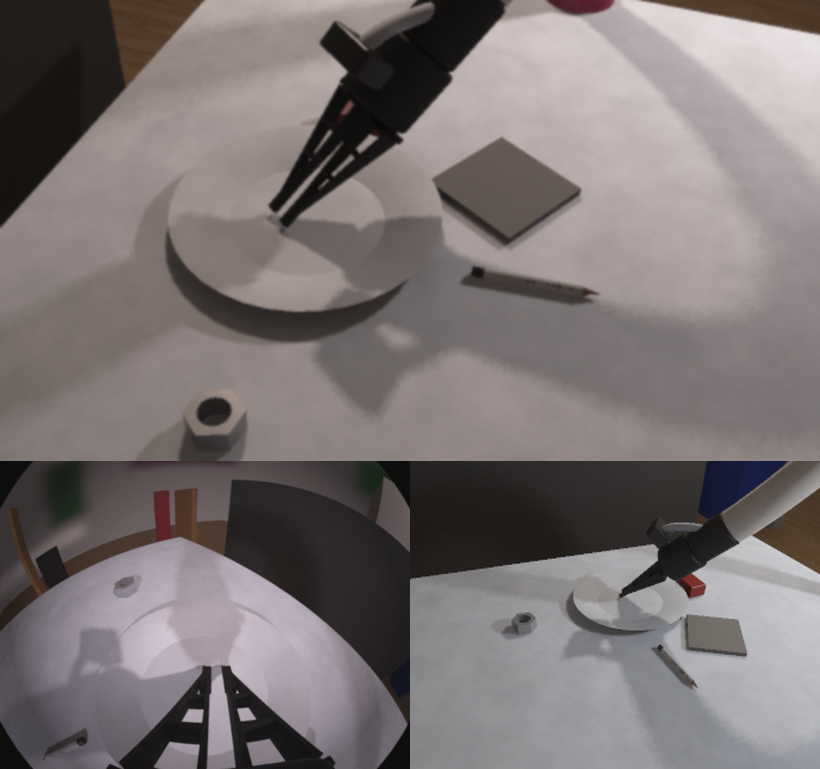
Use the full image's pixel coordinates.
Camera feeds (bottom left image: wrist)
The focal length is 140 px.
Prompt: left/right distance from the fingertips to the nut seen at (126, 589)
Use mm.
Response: 151 left

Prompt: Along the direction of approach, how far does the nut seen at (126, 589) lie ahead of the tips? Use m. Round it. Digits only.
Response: 0.07

